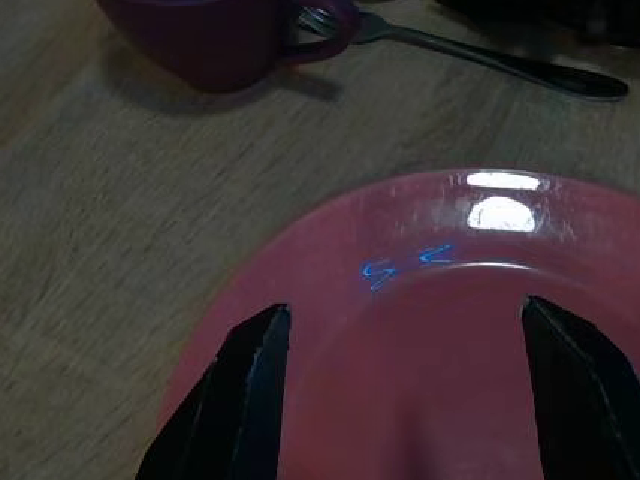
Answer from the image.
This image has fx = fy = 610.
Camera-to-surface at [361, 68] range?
0.29m
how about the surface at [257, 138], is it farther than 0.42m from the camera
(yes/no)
No
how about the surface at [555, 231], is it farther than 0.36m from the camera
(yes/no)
No
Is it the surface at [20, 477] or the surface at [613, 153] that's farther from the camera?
The surface at [613, 153]
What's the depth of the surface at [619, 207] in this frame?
0.22m
